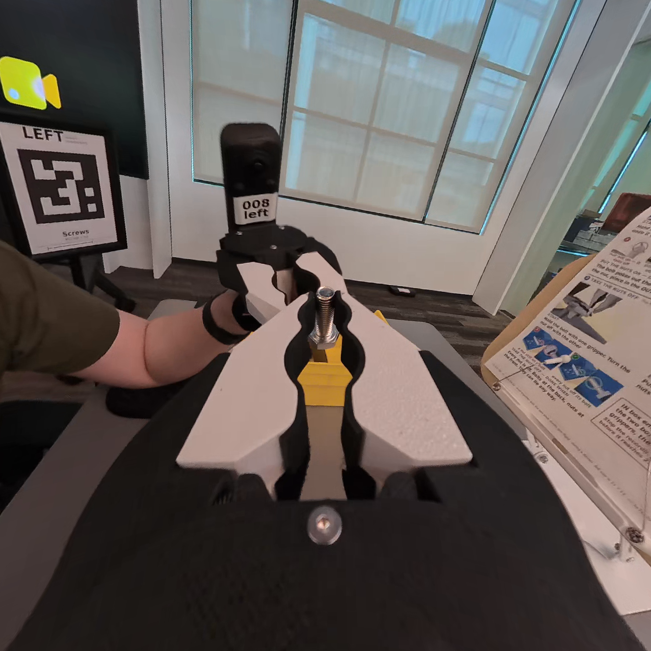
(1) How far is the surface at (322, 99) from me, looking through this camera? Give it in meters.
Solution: 2.443 m
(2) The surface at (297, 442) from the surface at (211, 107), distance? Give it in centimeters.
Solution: 302.0 cm
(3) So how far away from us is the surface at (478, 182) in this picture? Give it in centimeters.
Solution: 299.5 cm
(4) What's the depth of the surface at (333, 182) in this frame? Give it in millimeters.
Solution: 2772 mm
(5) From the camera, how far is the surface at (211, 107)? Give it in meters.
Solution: 2.341 m
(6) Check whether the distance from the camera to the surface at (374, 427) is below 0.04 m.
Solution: No
